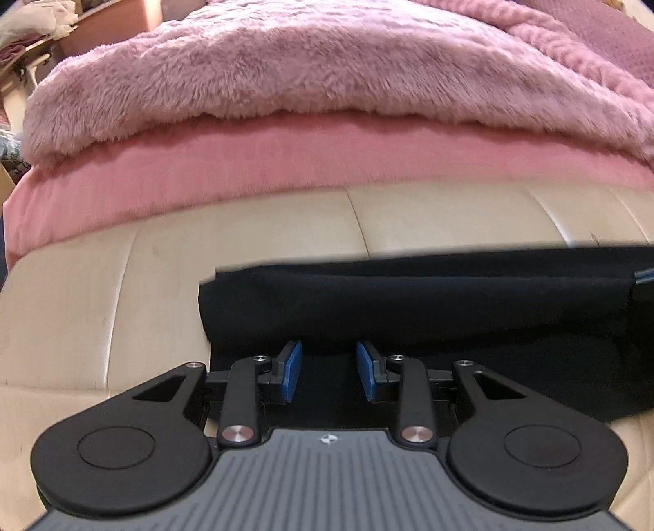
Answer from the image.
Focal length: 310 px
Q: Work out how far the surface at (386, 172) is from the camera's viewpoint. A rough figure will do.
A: 12 inches.
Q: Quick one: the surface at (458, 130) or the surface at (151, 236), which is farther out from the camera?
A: The surface at (458, 130).
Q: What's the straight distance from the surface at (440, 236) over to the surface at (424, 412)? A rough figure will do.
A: 9 inches.
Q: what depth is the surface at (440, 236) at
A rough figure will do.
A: 10 inches.
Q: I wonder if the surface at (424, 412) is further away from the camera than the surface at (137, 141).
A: No.
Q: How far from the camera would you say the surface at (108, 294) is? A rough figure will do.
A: 9 inches.
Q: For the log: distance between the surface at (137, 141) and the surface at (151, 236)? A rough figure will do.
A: 5 inches.
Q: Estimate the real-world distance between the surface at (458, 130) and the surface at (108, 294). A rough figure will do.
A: 17 inches.
